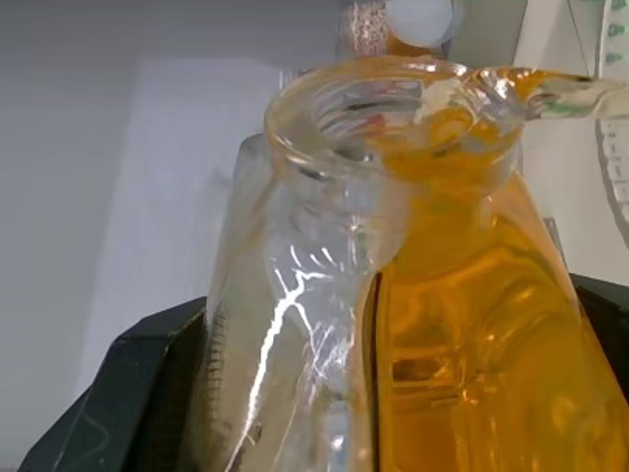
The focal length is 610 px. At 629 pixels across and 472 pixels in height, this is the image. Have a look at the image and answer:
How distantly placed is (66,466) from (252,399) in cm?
2.0

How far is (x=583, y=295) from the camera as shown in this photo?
8.2 cm

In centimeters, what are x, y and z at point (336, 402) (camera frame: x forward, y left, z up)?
(6.8, -0.2, -1.9)

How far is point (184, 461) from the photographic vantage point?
7.0cm

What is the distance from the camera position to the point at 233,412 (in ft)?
0.229

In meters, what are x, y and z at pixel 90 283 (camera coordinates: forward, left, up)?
(0.672, 0.244, -0.052)

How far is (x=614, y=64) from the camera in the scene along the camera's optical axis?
0.966 ft

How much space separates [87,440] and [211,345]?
20 mm

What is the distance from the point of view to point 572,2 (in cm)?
35.2

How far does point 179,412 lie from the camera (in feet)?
0.236

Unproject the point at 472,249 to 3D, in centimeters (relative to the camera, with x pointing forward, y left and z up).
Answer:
(8.1, -2.1, -0.2)

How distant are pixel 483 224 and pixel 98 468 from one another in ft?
0.180

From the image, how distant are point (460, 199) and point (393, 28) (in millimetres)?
418

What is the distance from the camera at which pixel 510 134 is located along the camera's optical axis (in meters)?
0.084

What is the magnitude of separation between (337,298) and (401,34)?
42.8 centimetres

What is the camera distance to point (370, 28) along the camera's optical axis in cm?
58.6

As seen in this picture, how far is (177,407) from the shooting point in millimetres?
72
